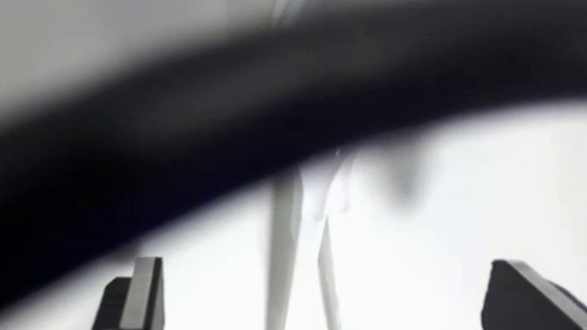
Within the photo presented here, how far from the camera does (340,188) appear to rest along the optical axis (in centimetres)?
17.7

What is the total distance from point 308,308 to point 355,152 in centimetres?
5.0

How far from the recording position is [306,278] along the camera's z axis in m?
0.179

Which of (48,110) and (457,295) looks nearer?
(48,110)

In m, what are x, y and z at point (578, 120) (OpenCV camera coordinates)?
(0.087, -0.013, 0.199)

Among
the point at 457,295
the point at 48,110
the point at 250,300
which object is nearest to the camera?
the point at 48,110

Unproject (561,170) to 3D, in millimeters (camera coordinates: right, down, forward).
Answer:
(83, 2, 201)

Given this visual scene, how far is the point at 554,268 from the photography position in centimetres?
20.8

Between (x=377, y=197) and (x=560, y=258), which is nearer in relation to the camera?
(x=377, y=197)

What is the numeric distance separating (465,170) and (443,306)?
0.146 feet

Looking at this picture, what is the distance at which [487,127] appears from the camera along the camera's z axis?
189mm

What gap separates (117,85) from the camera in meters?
0.150

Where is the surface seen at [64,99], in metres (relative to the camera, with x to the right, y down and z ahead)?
(-0.059, -0.017, 0.146)

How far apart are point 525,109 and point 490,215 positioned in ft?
0.110

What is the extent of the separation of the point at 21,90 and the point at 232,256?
0.241 ft

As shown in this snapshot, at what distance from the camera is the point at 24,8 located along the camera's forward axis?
140mm

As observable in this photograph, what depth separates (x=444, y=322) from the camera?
0.198m

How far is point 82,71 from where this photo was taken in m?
0.147

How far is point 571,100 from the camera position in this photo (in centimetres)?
19.6

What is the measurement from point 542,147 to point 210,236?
4.22 inches

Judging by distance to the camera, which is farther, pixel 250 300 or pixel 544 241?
pixel 544 241

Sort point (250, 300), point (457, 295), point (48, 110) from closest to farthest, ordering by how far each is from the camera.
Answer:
point (48, 110) → point (250, 300) → point (457, 295)

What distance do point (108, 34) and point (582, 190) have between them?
0.510 ft
